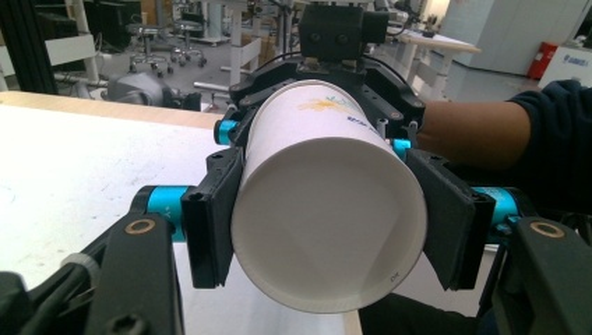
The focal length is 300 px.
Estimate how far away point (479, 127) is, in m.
0.30
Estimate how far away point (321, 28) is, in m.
0.19
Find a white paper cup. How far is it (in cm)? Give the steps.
Position in the image: (330, 215)
Edge pixels: (240, 264), (389, 148)
Size in the image = √((389 − 240)² + (264 − 148)²) = 189 px
True size ≈ 5.1 cm
Depth = focal length × true size / size in the image = 300 × 5.1 / 189 = 8.1 cm
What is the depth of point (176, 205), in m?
0.08
